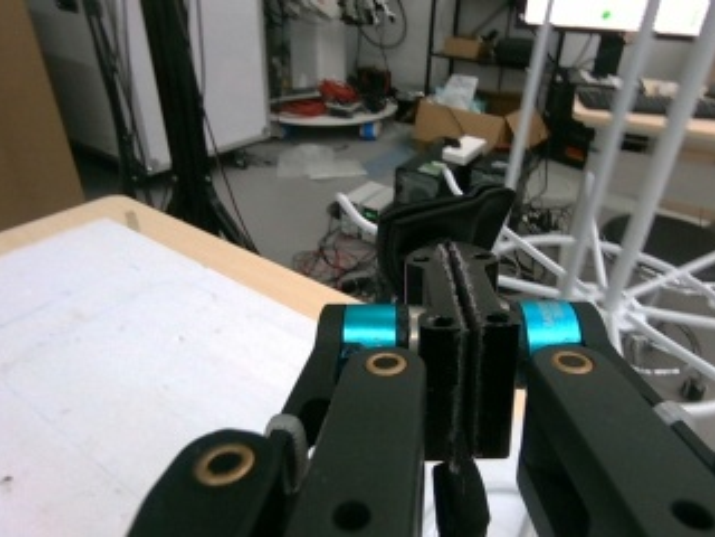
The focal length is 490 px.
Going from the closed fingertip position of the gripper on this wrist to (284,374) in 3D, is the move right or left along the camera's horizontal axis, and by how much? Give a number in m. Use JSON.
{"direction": "left", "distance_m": 0.079}

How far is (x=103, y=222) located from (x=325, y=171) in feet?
6.382

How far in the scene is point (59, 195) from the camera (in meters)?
1.917

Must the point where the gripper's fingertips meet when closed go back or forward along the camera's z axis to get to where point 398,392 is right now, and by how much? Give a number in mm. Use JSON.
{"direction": "back", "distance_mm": 45}

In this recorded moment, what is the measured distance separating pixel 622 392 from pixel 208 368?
0.401 metres

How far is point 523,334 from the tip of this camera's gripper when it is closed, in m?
0.027

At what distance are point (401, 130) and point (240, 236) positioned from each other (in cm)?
184.2

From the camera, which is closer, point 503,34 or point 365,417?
point 365,417

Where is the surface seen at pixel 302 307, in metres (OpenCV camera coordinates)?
(-0.056, 0.041, 0.515)

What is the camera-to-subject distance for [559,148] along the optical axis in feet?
8.631

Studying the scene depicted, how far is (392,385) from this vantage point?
68 mm

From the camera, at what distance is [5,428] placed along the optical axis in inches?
14.66

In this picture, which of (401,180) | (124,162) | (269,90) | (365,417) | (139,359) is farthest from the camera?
(269,90)

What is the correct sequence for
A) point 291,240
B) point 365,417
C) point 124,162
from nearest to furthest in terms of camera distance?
point 365,417 → point 124,162 → point 291,240

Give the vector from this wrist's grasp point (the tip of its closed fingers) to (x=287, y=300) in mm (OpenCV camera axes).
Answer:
(-92, 26, 414)

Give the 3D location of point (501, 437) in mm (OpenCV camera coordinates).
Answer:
(26, 31, 87)

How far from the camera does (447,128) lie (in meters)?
2.495

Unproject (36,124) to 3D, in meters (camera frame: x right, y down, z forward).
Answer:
(-1.121, -0.507, 1.789)

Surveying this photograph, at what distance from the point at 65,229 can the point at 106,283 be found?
0.595 feet

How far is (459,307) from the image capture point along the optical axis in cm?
9.3

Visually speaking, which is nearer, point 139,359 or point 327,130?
point 139,359

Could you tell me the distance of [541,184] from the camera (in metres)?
2.386

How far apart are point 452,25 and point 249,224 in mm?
1946

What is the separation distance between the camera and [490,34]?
2885 millimetres

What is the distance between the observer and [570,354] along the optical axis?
0.072 metres

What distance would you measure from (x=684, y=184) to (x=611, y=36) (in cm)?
54.0

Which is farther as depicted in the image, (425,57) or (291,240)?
(425,57)
